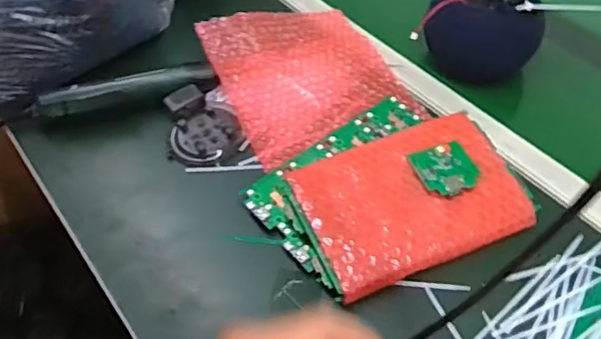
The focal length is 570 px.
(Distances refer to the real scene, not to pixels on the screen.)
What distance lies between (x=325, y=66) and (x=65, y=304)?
0.692 meters

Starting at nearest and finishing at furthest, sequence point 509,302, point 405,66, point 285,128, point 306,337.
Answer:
point 306,337 < point 509,302 < point 285,128 < point 405,66

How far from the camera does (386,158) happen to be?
21.70 inches

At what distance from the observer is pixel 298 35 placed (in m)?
0.712

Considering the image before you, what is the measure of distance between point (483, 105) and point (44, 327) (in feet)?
2.720

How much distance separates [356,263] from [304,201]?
76 millimetres

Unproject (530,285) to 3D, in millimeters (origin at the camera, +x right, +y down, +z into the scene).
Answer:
(204, 103, 504)

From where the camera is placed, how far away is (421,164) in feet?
1.776

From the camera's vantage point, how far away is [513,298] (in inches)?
19.47

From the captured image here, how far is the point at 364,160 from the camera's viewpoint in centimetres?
55.0

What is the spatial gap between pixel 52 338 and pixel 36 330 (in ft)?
0.101

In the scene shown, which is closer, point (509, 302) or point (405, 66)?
point (509, 302)

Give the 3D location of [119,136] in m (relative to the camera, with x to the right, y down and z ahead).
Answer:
(-0.244, -0.044, 0.764)

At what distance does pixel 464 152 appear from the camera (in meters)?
0.550

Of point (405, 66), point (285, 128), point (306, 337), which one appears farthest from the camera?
point (405, 66)

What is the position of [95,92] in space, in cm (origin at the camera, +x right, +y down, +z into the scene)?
(-23.4, -8.8, 64.9)

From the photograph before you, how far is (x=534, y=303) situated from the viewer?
0.492m

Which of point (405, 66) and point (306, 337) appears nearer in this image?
point (306, 337)

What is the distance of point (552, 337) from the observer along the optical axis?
469mm

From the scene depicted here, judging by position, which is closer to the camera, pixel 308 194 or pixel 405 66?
pixel 308 194

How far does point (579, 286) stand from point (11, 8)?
2.141 ft

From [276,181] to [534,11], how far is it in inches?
13.50

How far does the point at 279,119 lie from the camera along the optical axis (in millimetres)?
639
